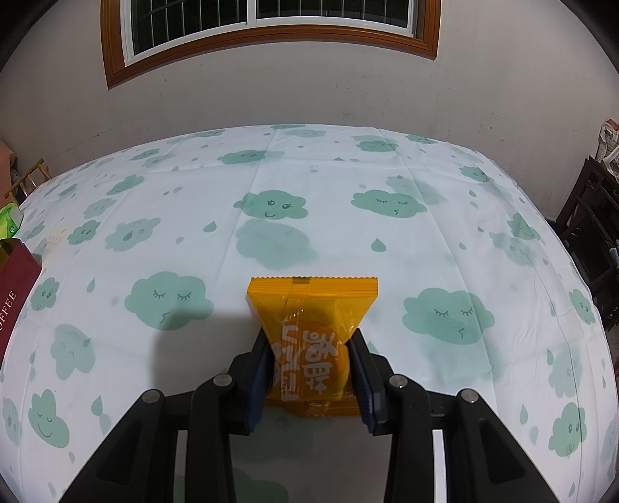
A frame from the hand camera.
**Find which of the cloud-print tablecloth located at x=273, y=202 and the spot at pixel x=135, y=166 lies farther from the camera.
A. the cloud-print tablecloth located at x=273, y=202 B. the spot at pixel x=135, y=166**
B

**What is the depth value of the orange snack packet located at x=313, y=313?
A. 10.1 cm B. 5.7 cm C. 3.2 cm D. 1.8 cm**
A

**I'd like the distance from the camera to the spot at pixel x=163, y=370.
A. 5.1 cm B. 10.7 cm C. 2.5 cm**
B

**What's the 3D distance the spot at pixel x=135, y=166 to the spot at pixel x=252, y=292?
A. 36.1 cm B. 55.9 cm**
A

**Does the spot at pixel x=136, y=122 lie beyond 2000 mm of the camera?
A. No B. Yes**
A

